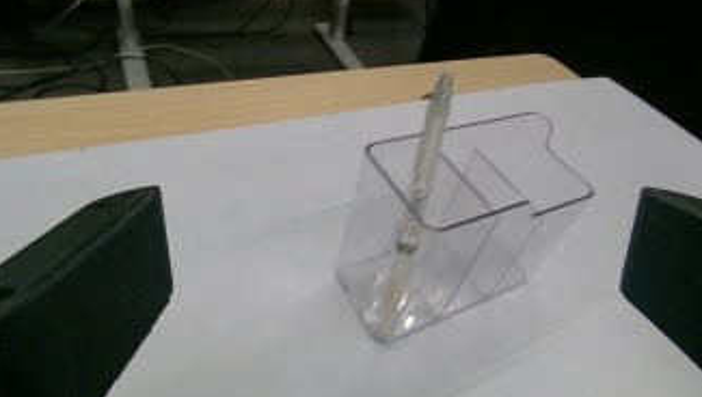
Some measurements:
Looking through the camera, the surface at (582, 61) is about one thousand one hundred forty-three millimetres away.
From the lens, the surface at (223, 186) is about three hundred thirty-six millimetres away.
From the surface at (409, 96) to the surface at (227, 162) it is two hundred thirty-three millimetres.
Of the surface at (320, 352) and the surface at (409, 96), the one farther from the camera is the surface at (409, 96).
